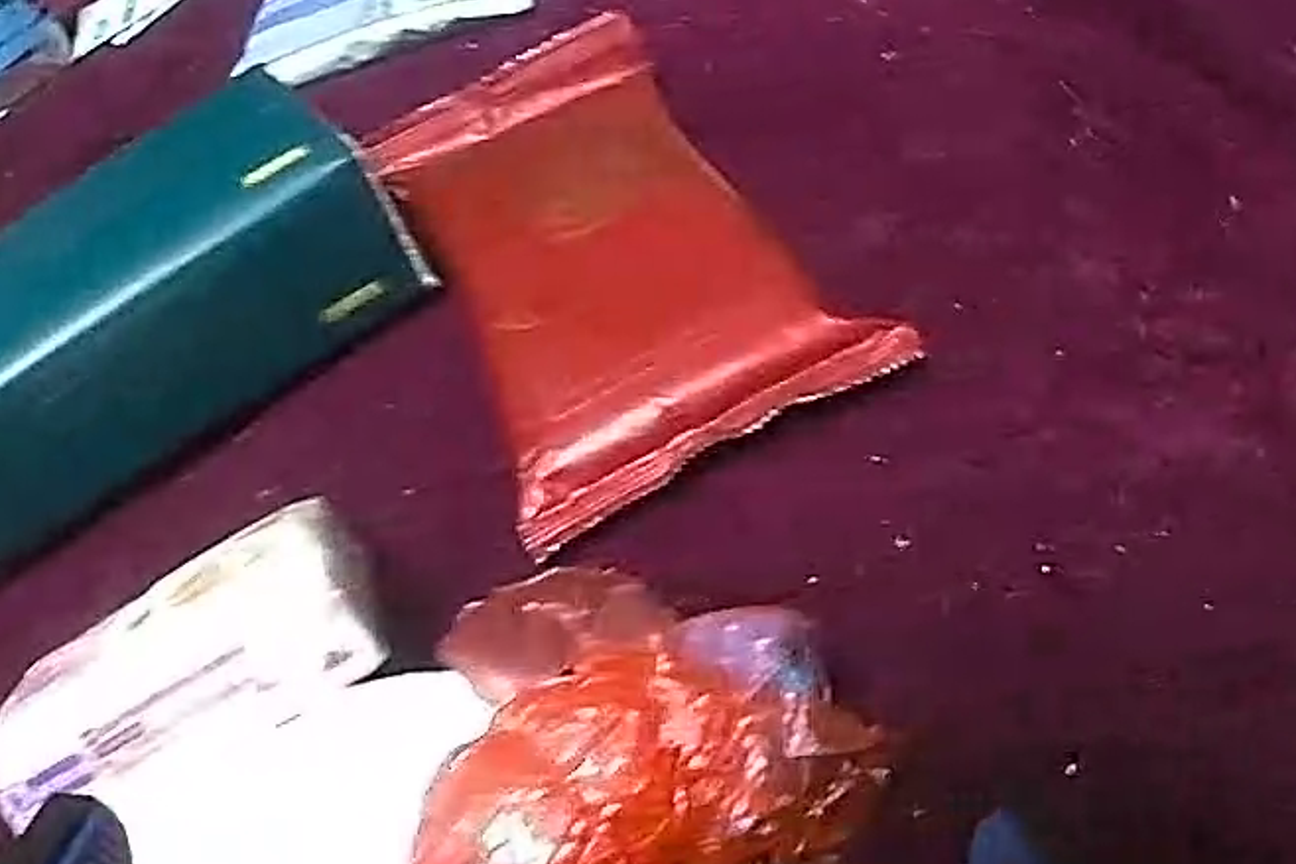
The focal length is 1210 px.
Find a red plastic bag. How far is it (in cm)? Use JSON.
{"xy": [631, 798], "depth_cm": 15.7}
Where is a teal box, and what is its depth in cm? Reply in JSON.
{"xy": [237, 246], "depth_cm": 27.5}
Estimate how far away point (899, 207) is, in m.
0.275
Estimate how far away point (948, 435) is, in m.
0.223
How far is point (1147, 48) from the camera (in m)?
0.283
